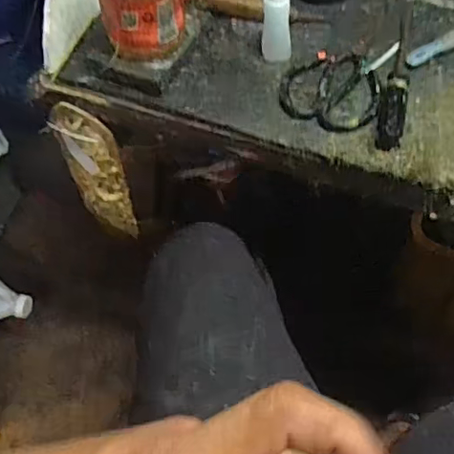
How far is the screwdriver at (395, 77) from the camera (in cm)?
56.8
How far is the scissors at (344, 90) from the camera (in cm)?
57.0
